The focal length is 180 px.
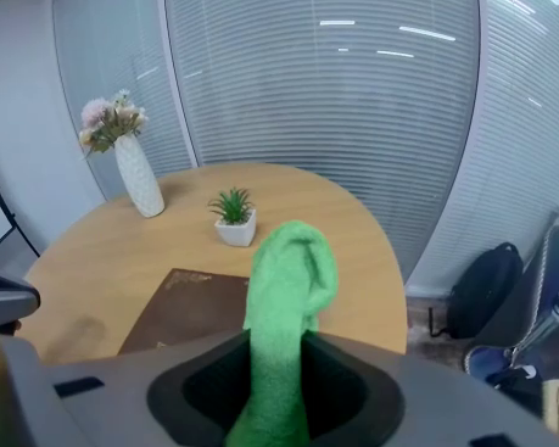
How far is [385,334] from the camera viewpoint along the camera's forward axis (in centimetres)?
15.6

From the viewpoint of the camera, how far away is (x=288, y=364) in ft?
0.240

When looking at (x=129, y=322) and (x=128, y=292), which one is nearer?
(x=129, y=322)

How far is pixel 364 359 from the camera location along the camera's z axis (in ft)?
0.188

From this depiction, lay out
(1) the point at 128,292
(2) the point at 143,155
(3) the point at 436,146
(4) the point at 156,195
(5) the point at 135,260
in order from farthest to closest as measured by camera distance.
(3) the point at 436,146, (4) the point at 156,195, (2) the point at 143,155, (5) the point at 135,260, (1) the point at 128,292

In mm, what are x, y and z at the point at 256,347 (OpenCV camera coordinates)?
(-12, 60, 78)

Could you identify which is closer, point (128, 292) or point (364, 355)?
point (364, 355)

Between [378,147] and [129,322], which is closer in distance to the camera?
[129,322]

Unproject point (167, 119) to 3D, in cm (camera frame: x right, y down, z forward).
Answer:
(-49.8, -47.1, 70.4)

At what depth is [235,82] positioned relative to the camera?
580 mm

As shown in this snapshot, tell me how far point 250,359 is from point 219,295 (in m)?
0.097

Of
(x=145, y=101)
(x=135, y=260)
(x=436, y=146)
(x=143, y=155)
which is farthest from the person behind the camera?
(x=145, y=101)

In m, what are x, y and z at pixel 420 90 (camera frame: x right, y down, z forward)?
(0.444, -0.436, 0.435)

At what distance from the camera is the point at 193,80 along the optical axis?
0.600m

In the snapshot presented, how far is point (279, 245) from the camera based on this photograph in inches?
4.20

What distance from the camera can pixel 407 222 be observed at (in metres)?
0.700

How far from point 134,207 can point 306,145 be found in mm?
614

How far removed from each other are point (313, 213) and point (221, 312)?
0.854ft

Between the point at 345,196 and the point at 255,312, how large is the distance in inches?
14.92

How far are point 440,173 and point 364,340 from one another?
720 mm

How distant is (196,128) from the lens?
28.26 inches

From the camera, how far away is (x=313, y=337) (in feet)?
0.259

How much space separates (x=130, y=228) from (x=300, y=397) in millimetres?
498
